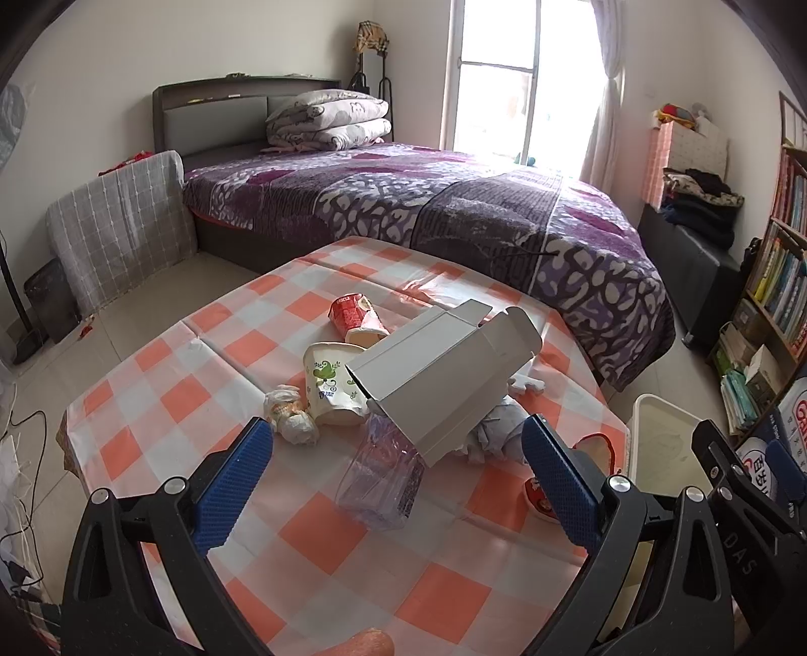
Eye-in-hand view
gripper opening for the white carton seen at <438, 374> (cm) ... 10.5
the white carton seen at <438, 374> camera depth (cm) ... 23.5
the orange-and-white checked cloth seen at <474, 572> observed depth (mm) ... 184
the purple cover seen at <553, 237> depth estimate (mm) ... 518
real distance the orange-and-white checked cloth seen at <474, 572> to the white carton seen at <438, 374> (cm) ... 16.6
